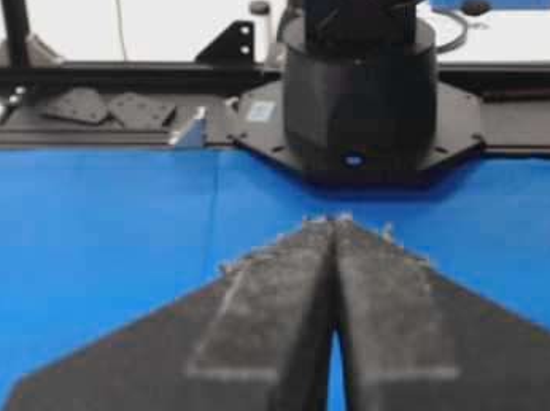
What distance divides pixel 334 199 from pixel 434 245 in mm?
95

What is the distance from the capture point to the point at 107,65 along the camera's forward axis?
984 mm

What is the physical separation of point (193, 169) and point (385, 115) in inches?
6.44

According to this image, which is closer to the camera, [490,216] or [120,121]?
[490,216]

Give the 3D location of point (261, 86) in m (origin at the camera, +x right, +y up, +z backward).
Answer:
(-0.013, 0.112, -0.975)

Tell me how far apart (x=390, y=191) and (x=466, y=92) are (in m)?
0.15

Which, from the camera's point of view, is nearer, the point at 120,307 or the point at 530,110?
the point at 120,307

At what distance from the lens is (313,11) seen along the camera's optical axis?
0.74 metres

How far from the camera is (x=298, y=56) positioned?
2.560 ft

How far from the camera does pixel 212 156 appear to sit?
0.85 m

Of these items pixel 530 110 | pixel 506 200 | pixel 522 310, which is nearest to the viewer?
pixel 522 310

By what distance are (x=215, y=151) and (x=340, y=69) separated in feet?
0.49

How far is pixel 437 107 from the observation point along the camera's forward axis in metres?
0.87

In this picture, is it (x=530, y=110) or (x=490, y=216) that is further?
(x=530, y=110)

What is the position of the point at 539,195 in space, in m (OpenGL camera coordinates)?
(0.205, 0.007, -0.788)

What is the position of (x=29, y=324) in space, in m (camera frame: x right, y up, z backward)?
(-0.153, -0.075, -0.658)

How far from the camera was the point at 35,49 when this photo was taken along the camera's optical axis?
39.02 inches

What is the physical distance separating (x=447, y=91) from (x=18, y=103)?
1.262ft

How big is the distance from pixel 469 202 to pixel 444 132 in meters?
0.08

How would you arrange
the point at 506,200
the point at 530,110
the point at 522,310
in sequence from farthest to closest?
the point at 530,110
the point at 506,200
the point at 522,310

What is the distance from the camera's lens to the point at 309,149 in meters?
0.81

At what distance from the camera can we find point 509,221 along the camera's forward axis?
29.77 inches

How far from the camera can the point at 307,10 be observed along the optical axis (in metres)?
0.74
